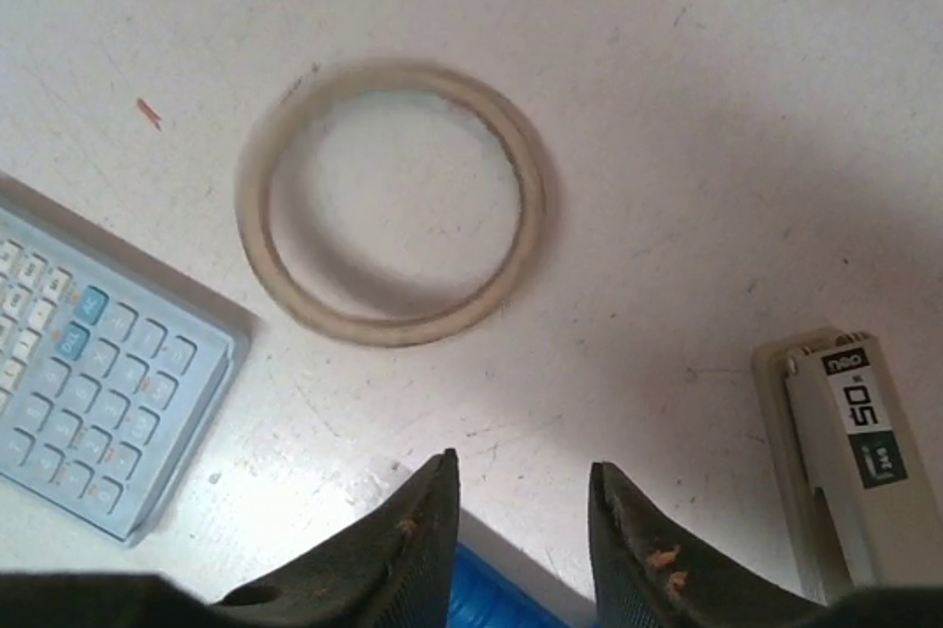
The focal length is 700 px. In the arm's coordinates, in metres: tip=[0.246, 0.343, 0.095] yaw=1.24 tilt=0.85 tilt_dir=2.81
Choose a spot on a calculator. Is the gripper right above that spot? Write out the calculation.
Calculator: pixel (101, 375)
Going straight down, the gripper lands at: (527, 436)
Gap right in the image: about -0.136 m
Gap up in the image: about 0.019 m
Image right, in the arm's axes = (cos(yaw), sin(yaw)) = (cos(1.24), sin(1.24)) = (0.325, 0.946)
Image up, in the arm's axes = (-sin(yaw), cos(yaw)) = (-0.946, 0.325)
Move = gap right * image right + gap up * image up = -0.136 * (0.325, 0.946) + 0.019 * (-0.946, 0.325) = (-0.062, -0.122) m
New position = tip + move = (0.246, 0.343) + (-0.062, -0.122) = (0.184, 0.221) m
Distance to move = sqrt((-0.062)^2 + (-0.122)^2) = 0.137 m
Lined up (within 0.02 m)? 0.137 >= 0.02, so no
